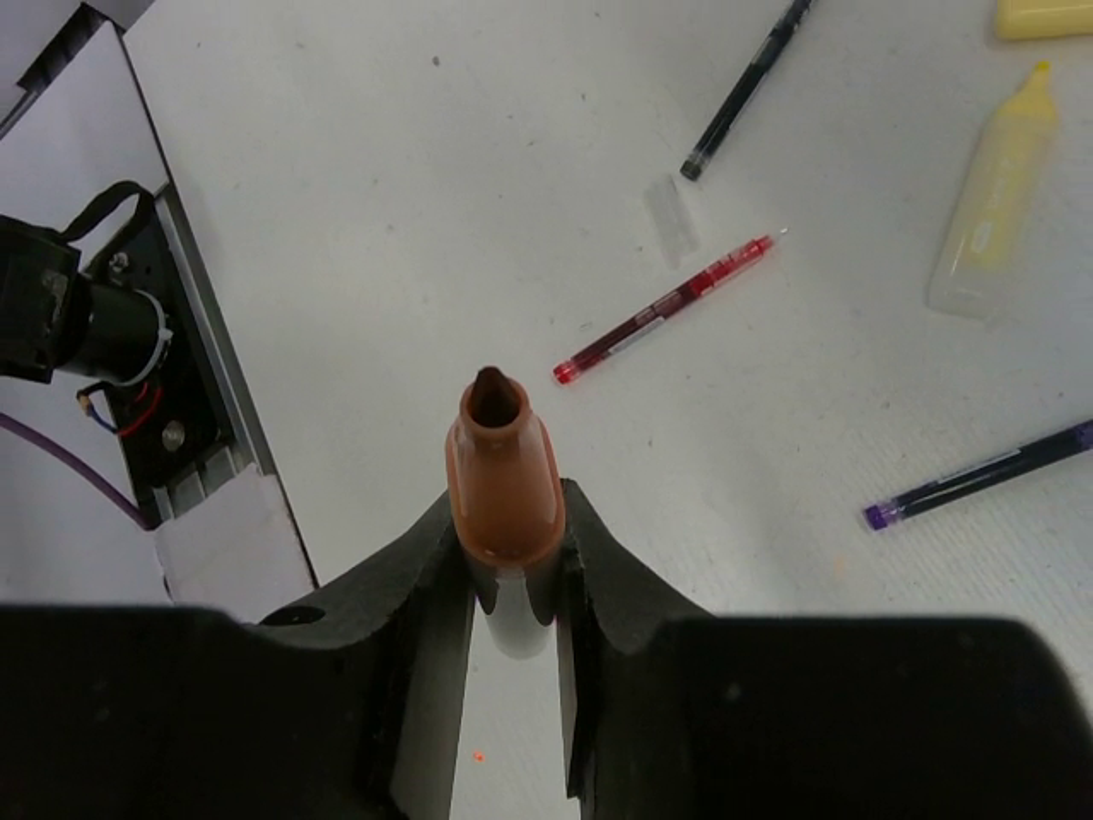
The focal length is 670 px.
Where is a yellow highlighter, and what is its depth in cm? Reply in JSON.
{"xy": [969, 281], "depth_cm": 25.8}
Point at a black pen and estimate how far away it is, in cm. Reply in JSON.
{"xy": [783, 29], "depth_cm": 30.5}
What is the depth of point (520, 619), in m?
0.123
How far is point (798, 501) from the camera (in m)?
0.279
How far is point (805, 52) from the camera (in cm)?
30.7
